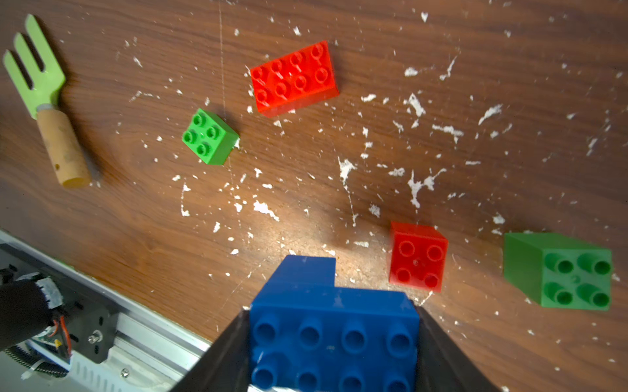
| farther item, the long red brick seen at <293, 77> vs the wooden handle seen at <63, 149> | wooden handle |
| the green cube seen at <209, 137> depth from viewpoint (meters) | 0.182 |
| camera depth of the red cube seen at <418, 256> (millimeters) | 135 |
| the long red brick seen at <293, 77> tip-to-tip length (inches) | 2.5 |
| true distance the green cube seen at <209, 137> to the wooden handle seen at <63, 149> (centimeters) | 17.0 |
